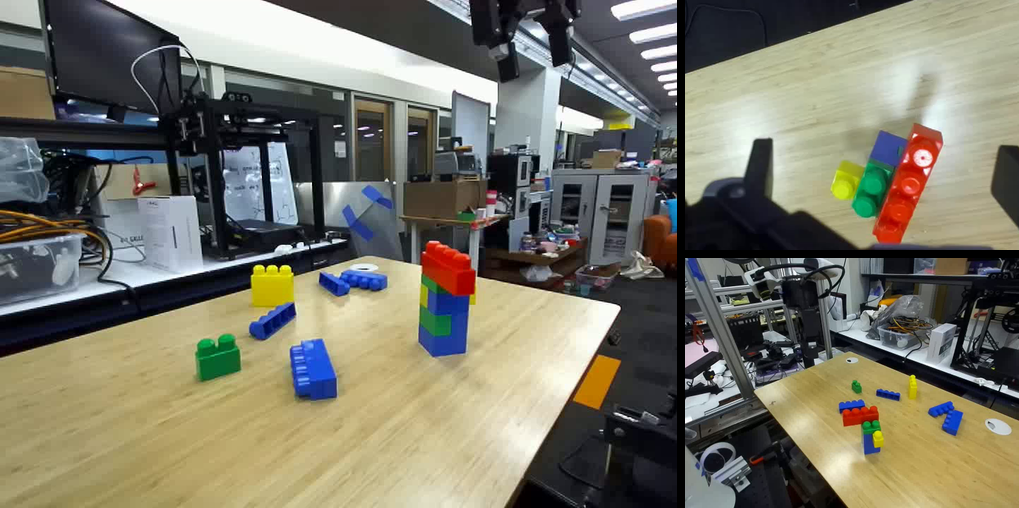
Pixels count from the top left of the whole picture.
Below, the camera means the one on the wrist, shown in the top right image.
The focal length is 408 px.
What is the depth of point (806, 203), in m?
0.657
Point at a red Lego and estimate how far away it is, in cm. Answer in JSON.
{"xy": [910, 184], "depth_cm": 42.4}
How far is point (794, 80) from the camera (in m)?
0.607
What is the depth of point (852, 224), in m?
0.646
